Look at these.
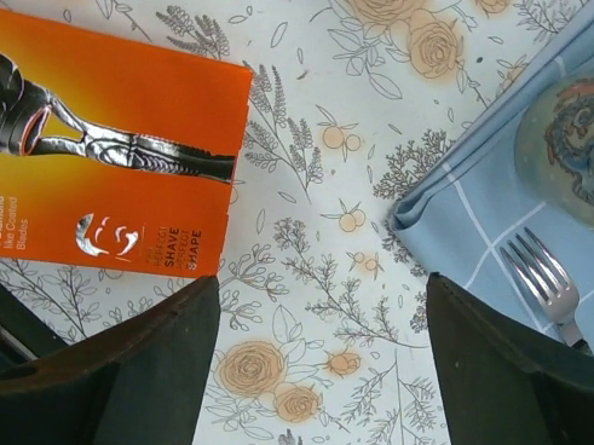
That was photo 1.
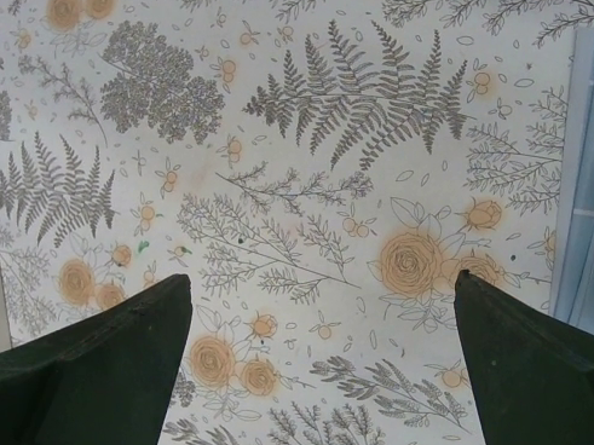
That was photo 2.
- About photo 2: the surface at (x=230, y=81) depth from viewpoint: 14.1 inches
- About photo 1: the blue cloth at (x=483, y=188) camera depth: 10.2 inches
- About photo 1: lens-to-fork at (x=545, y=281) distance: 11.1 inches
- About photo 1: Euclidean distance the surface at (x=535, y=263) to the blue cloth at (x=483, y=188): 2.6 inches
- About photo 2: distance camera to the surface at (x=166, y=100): 15.0 inches
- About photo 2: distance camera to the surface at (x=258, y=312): 13.9 inches
